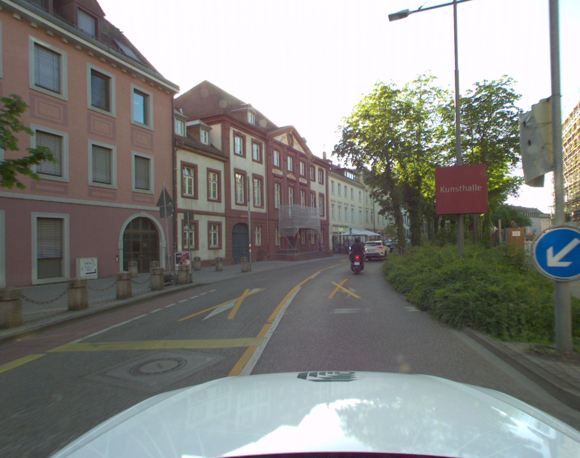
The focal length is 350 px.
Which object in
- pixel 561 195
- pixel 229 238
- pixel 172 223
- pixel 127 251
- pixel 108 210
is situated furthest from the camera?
pixel 561 195

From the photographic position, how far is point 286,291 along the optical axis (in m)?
11.2

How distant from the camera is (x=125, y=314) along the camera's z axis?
849cm

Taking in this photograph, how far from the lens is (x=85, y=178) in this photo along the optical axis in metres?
17.6

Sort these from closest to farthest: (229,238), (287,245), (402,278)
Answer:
(402,278)
(229,238)
(287,245)

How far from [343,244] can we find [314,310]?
41.4m

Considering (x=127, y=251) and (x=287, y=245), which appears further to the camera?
(x=287, y=245)

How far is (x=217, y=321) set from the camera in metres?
7.14

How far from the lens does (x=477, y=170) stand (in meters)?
9.93

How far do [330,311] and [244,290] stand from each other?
5.10 m

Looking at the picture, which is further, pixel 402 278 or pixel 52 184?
pixel 52 184

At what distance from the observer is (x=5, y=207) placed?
14.7 metres

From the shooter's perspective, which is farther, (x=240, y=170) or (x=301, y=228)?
(x=301, y=228)

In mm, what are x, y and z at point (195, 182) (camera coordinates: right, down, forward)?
(-6104, -3034, 24290)

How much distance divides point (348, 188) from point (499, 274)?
44.6m

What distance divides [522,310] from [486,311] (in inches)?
22.5

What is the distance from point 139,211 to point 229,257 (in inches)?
325

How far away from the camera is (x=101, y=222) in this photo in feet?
59.7

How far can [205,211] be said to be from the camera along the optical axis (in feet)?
82.2

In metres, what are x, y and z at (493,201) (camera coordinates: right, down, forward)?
(21.22, -2.85, 34.92)

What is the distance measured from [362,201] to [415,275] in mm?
49439

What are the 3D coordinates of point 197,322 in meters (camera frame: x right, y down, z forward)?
(-1.77, 1.81, 7.10)

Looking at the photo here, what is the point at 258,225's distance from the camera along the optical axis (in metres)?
30.6
